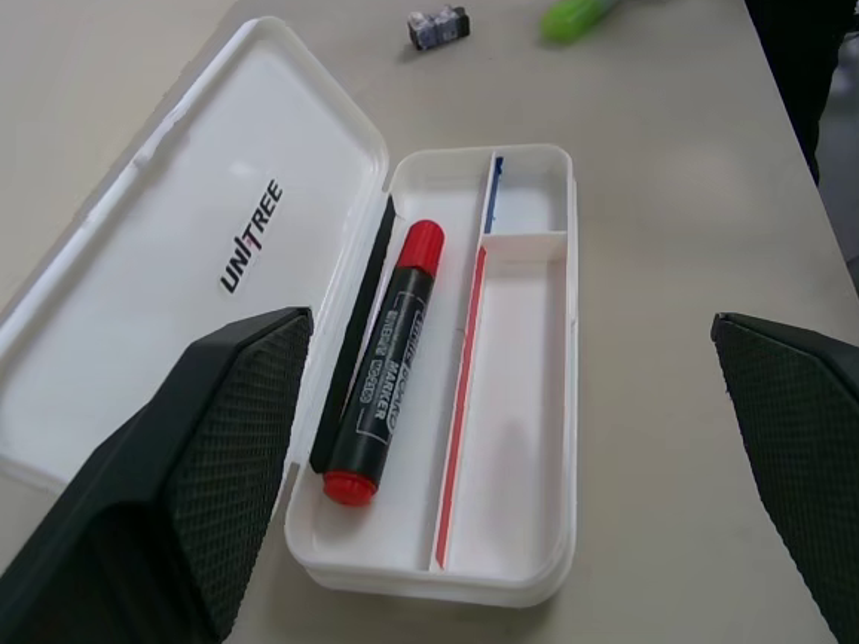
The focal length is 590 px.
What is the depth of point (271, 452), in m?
0.081
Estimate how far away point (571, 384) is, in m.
0.208
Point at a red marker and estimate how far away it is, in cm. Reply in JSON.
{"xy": [381, 366], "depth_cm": 22.3}
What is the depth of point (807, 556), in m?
0.074
